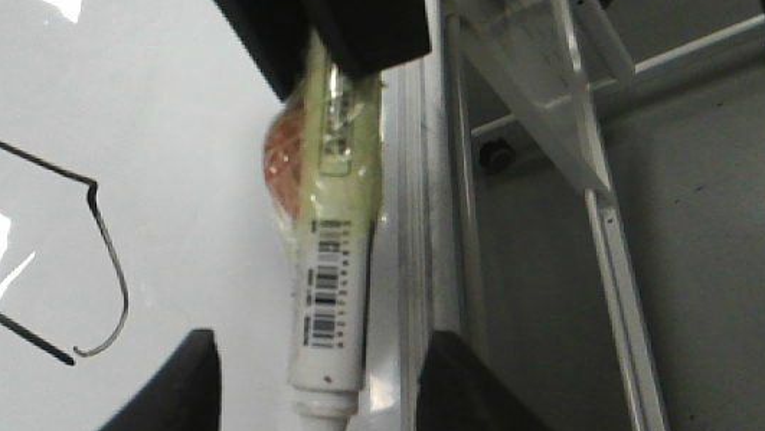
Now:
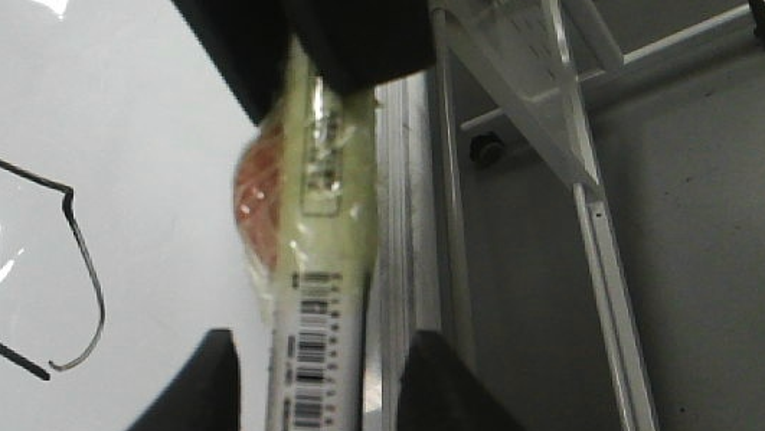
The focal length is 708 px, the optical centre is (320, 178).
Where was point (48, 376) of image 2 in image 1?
[72, 362]
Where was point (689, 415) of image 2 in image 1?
[699, 426]
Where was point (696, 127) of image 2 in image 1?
[707, 137]
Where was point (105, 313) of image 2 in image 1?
[129, 301]
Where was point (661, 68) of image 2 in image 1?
[673, 78]
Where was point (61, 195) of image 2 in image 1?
[85, 187]
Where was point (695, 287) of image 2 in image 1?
[706, 297]
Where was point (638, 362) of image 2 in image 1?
[650, 369]
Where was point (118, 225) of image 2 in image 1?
[140, 216]
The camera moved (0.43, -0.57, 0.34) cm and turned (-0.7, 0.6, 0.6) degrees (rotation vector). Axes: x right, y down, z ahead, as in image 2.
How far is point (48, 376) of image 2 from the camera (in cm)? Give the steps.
Match in image 1: (72, 362)
Lens distortion: small
With the camera's turn undone = (72, 362) rotated by (0.7, -0.6, -0.6) degrees = (66, 356)
Shift in y = 356 - 376 = -20 px
Pixels from centre = 356 - 178 = 178 px
Depth = (focal length * move down - pixels from centre * move ahead) / shift = (708 * (-0.57) - 178 * 0.34) / (-20) = (-403.56 - 60.52) / (-20) = -464.08 / (-20) = 23.2 cm
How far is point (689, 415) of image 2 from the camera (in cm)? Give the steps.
Match in image 1: (699, 426)
Lens distortion: small
With the camera's turn undone = (699, 426) rotated by (0.7, -0.6, -0.6) degrees = (690, 411)
Shift in y = 411 - 415 = -4 px, too small to triangulate
Estimated depth ~ 108.9 cm
